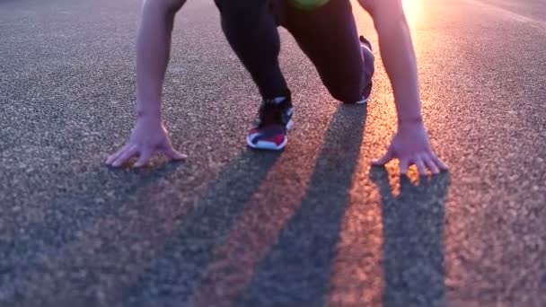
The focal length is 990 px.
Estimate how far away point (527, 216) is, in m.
2.38
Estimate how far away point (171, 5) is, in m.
2.74
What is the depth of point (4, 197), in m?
2.52
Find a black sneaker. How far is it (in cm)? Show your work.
Position in the image: (367, 68)
Opposite edges: (365, 102), (367, 39)
Span in pixels = sqrt((367 - 365)^2 + (102 - 39)^2) = 63 px
True span: about 22.0 cm
Depth = focal length * true span / span in pixels = 990 * 22.0 / 63 = 345.7 cm
